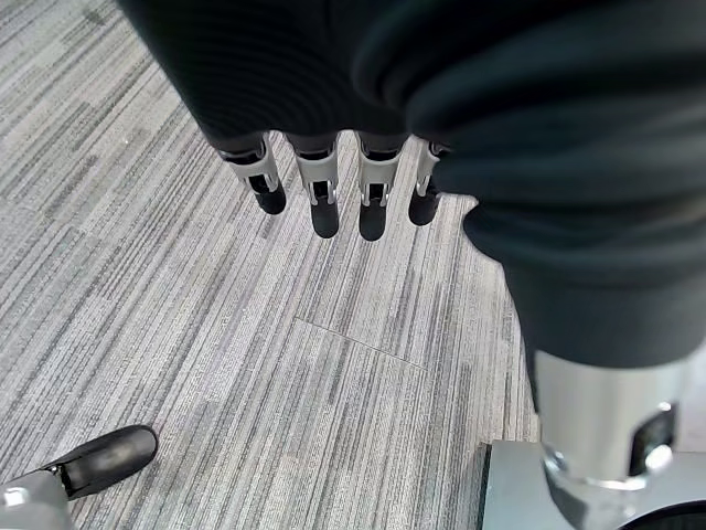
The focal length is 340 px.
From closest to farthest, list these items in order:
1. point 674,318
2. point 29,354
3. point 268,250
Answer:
point 674,318
point 29,354
point 268,250

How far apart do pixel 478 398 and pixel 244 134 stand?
789 millimetres

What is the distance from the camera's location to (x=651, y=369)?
6.4cm

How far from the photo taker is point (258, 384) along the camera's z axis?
1.938ft

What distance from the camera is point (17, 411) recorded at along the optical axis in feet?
1.53

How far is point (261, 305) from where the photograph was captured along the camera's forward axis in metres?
0.63

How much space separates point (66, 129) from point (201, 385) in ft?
1.58

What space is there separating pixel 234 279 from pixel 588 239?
24.53 inches

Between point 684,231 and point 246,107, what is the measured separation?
8.6 centimetres

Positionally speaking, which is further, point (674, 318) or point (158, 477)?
point (158, 477)

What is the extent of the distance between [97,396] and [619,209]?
642 mm

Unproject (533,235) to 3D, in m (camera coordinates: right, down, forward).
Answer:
(0.032, -0.009, 0.063)

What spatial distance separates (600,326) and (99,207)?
0.70m

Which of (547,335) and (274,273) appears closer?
(547,335)

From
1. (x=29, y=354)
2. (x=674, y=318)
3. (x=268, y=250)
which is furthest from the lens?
(x=268, y=250)

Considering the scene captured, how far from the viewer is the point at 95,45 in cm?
62.9

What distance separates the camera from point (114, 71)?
24.85 inches

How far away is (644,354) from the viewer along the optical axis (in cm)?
6.4

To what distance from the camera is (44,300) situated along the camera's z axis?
50.8 cm

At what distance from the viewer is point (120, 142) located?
0.60 meters

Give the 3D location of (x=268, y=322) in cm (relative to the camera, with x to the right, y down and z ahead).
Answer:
(-16.5, 6.9, 62.5)

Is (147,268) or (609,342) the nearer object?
(609,342)

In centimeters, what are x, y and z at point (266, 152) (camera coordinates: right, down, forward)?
(-3.6, -5.0, 13.2)
